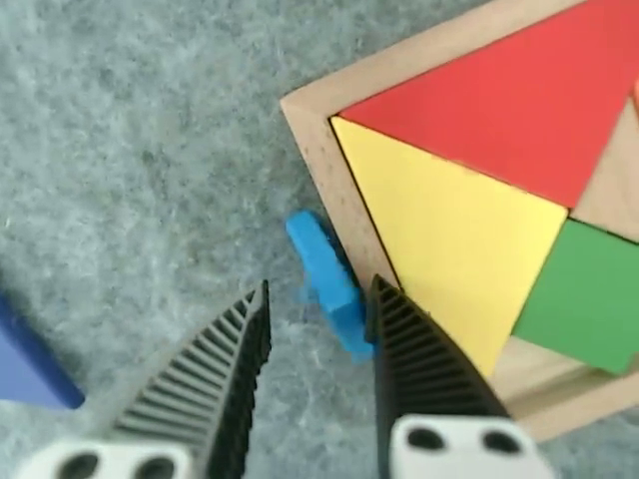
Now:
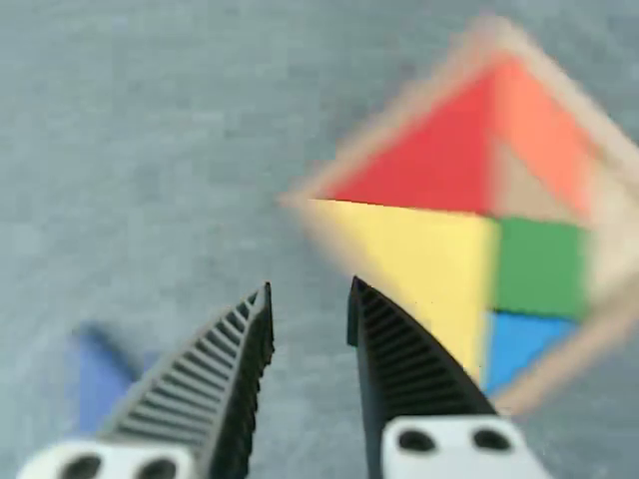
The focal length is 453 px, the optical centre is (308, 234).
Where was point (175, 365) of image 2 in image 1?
on the gripper
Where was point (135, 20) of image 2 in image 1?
out of view
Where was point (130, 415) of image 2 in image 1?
on the gripper
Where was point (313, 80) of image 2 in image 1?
out of view
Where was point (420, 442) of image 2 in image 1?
on the gripper
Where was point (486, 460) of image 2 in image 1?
on the gripper
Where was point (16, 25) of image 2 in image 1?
out of view
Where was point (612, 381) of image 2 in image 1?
out of view
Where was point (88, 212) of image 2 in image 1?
out of view
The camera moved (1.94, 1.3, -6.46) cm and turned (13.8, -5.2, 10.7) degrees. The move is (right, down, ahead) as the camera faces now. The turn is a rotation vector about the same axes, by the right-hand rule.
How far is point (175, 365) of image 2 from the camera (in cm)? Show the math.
In image 1: it moves with the camera, so can't triangulate
Depth: about 9.1 cm
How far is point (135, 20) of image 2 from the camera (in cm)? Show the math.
In image 1: out of view, so can't triangulate
Depth: about 19.0 cm
